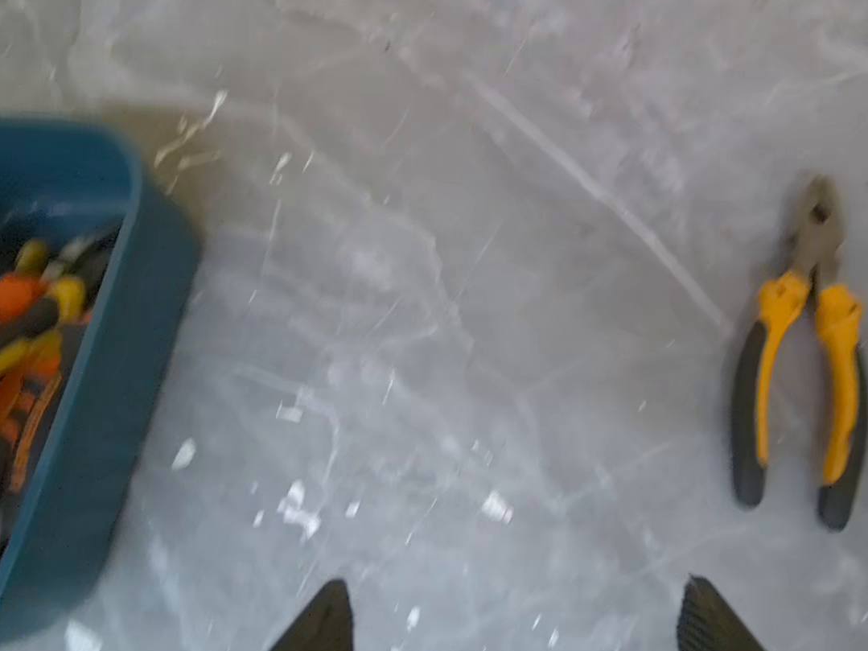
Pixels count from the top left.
Q: Alignment check: must the yellow-orange pliers @ (x=818, y=230) move left or right in the picture to be in line with the fixed gripper?
A: left
Q: gripper left or right of the teal storage box @ (x=8, y=177)?
A: right
Q: Is the gripper's fingertip position past the teal storage box @ (x=8, y=177) after moving 140mm forward?
A: no
Q: Moving 400mm along the pointing direction, do the gripper's fingertips overshoot the yellow-orange pliers @ (x=818, y=230)?
A: yes
